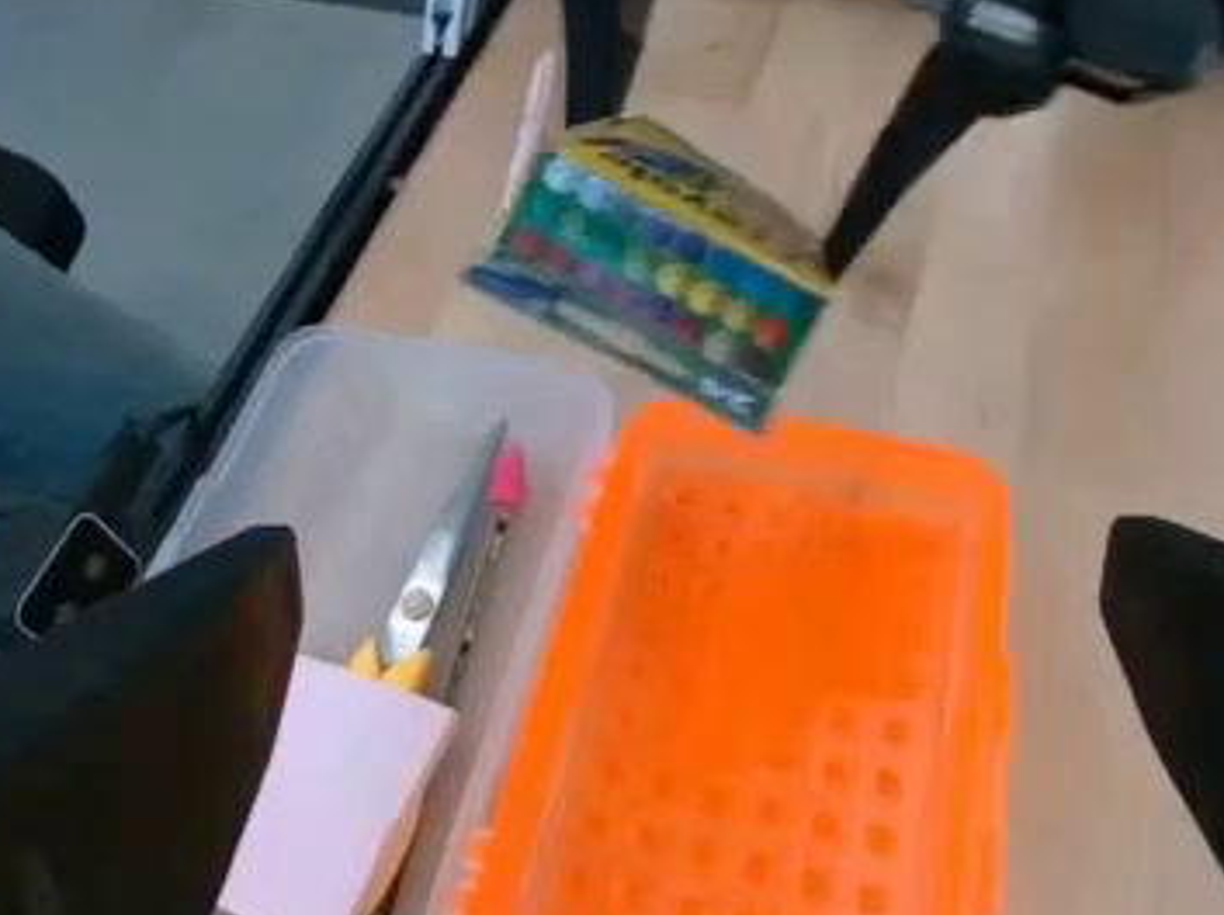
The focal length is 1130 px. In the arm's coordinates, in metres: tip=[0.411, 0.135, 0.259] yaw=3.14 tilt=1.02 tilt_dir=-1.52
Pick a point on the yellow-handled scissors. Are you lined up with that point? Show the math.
Yellow-handled scissors: pixel (435, 587)
Going straight down, the gripper lands: below the image
Gap right in the image ≈ -0.099 m
Gap up in the image ≈ 0.138 m
Image right, in the arm's axes = (cos(yaw), sin(yaw)) = (cos(3.14), sin(3.14)) = (-1.000, 0.002)
Image up, in the arm's axes = (-sin(yaw), cos(yaw)) = (-0.002, -1.000)
Move = gap right · image right + gap up · image up = -0.099 · (-1.000, 0.002) + 0.138 · (-0.002, -1.000) = (0.099, -0.138) m
New position = tip + move = (0.411, 0.135) + (0.099, -0.138) = (0.510, -0.003) m
Length of the move = √(0.099² + (-0.138)²) = 0.170 m
Lined up (within 0.02 m)? 0.170 ≥ 0.02, so no
